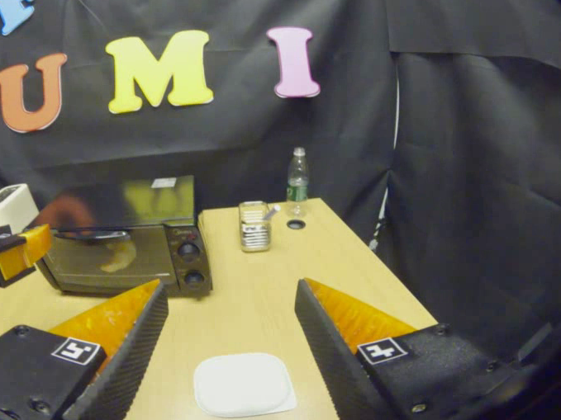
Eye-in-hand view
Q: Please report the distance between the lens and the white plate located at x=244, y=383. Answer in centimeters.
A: 32.3 cm
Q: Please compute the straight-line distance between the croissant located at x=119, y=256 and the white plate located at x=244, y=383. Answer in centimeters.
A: 33.2 cm
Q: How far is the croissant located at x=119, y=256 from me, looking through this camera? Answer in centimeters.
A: 40.3 cm
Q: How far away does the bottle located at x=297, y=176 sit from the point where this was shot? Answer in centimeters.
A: 75.1 cm
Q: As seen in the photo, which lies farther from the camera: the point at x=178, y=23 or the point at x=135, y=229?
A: the point at x=178, y=23
